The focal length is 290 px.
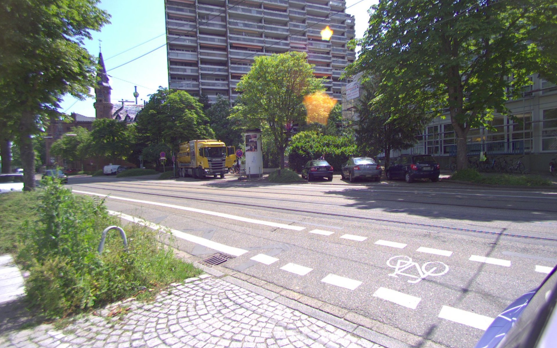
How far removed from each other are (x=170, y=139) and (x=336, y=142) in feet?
69.1

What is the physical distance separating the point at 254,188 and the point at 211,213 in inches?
259

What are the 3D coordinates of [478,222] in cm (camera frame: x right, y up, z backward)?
(398, -93, -579)

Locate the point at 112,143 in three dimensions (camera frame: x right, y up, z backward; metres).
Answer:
(-30.36, 5.39, -52.23)

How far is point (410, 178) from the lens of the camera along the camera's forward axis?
15531 millimetres

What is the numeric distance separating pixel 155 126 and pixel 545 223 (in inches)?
1383

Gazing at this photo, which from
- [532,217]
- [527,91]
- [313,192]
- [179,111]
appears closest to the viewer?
[532,217]

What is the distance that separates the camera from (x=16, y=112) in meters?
11.2

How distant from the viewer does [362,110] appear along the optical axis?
2302 centimetres

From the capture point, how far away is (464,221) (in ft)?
19.6

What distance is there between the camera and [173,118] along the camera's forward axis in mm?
34729

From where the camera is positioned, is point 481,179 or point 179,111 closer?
point 481,179

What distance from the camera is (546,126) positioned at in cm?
1975

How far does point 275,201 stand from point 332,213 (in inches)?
107

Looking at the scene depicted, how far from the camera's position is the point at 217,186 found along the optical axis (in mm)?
16926

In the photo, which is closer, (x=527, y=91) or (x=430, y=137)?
(x=527, y=91)

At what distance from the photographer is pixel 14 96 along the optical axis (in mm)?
9725

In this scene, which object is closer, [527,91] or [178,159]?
[527,91]

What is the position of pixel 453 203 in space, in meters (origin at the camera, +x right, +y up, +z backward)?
(4.85, -0.79, -8.07)

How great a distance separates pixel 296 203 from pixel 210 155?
762 inches

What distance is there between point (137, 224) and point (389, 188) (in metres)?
10.00

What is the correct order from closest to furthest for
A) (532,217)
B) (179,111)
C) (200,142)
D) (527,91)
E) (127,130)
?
(532,217) < (527,91) < (200,142) < (179,111) < (127,130)

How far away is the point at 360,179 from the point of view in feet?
58.7
